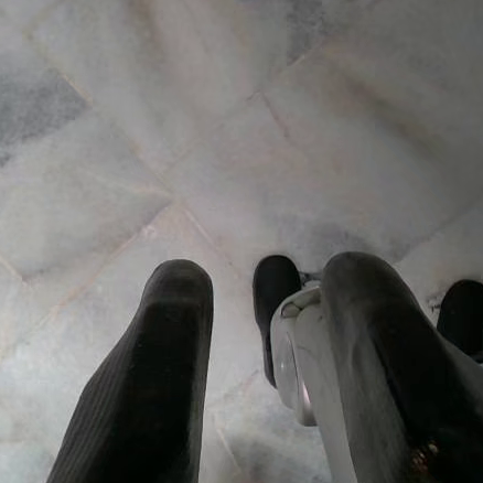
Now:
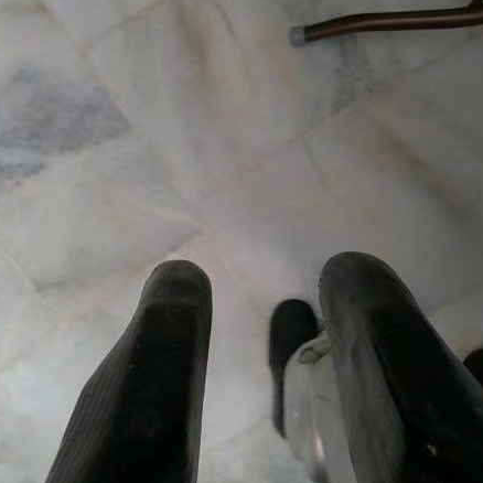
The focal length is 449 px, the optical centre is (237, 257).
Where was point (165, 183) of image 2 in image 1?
[131, 157]
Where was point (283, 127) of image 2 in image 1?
[241, 84]
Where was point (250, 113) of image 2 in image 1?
[205, 74]
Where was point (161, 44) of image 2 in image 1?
[106, 15]
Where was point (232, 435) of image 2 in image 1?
[228, 391]
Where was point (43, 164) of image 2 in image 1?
[8, 155]
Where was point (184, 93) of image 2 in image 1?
[136, 62]
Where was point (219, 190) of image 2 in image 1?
[185, 157]
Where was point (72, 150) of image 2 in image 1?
[34, 137]
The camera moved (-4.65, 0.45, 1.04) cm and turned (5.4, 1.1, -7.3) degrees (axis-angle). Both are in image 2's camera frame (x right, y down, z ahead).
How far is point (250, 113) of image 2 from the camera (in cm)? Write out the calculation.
In image 1: (205, 74)
Lens distortion: small
With the camera's turn undone = (205, 74) rotated by (-5.4, -1.1, 7.3) degrees = (218, 118)
Shift in x = 218 − 250 = -32 px
Pixels from centre = 218 − 237 = -19 px
Depth = (focal length × move right − pixels from centre × move ahead) ÷ shift = (449 × (-4.65) − (-19) × 1.04) ÷ (-32) = (-2087.85 − (-19.76)) ÷ (-32) = -2068.09 ÷ (-32) = 64.6 cm
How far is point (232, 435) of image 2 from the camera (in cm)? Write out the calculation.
In image 1: (228, 391)
Lens distortion: small
With the camera's turn undone = (228, 391) rotated by (-5.4, -1.1, 7.3) degrees = (199, 436)
Shift in x = 199 − 232 = -33 px
Pixels from centre = 199 − 237 = -38 px
Depth = (focal length × move right − pixels from centre × move ahead) ÷ shift = (449 × (-4.65) − (-38) × 1.04) ÷ (-33) = (-2087.85 − (-39.52)) ÷ (-33) = -2048.33 ÷ (-33) = 62.1 cm
